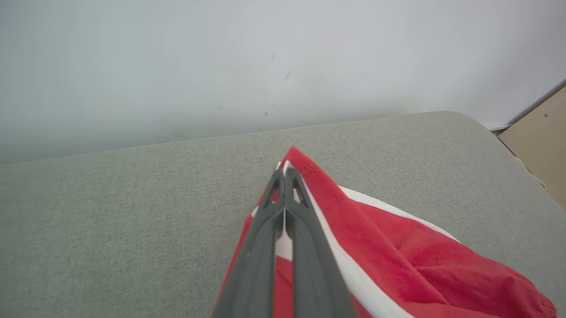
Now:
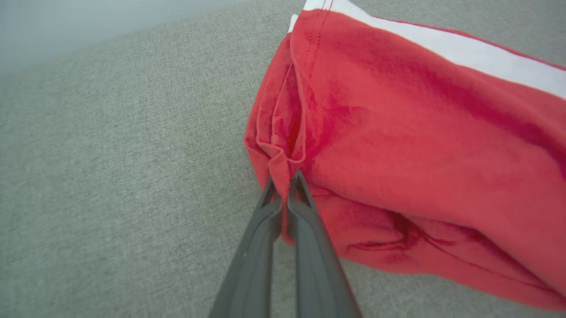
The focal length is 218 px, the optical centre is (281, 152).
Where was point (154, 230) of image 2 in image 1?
out of view
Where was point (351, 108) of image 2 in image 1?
hidden
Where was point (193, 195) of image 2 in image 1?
[199, 297]
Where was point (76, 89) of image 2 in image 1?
[115, 195]
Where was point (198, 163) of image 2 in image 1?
[205, 272]
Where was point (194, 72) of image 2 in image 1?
[208, 198]
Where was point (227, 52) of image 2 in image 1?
[232, 186]
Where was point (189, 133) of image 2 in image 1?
[201, 248]
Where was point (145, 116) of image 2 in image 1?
[169, 229]
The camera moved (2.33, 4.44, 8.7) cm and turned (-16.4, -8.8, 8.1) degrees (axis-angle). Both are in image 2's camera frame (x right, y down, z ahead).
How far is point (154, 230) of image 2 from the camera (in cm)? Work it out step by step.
Match in image 1: out of view, so can't triangulate
Estimated depth ≈ 10.8 cm
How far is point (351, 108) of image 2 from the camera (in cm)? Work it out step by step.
Match in image 1: hidden, so can't triangulate
Estimated depth ≈ 12.1 cm
